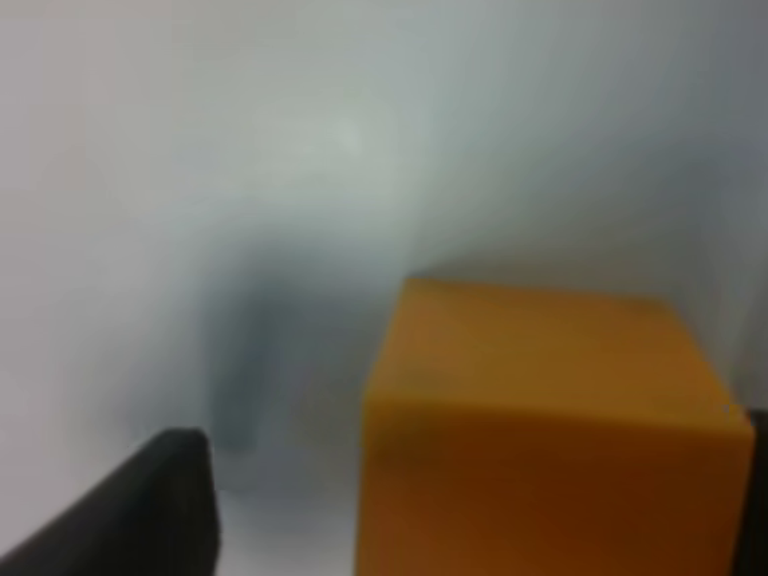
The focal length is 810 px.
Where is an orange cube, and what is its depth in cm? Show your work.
Position in the image: (548, 417)
Opposite edges: (364, 426), (752, 445)
Size in the image = √((752 − 364)² + (445 − 426)²) = 388 px
Real size ≈ 4.2 cm
Distance = focal length × real size / size in the image = 810 × 4.2 / 388 = 8.8 cm
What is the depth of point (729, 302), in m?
0.116
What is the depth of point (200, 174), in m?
0.115
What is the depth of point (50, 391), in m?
0.123
